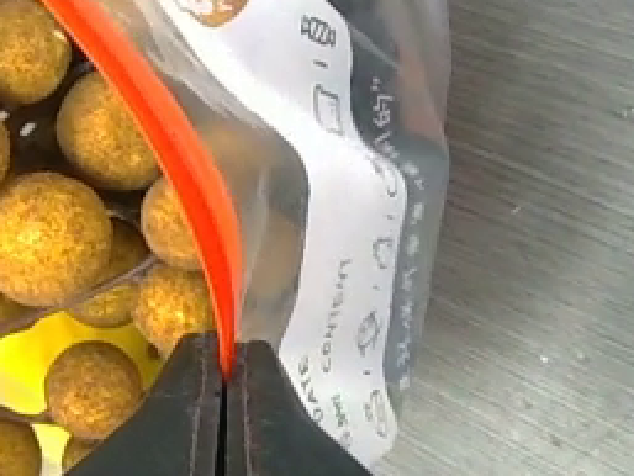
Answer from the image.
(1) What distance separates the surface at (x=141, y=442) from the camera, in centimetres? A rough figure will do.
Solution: 10 centimetres
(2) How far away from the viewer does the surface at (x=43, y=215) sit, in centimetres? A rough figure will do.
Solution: 18 centimetres
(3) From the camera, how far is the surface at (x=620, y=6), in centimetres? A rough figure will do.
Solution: 32 centimetres
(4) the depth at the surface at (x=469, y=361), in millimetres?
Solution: 344 millimetres
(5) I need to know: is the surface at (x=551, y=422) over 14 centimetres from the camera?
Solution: yes
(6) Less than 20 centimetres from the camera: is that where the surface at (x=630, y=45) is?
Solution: no
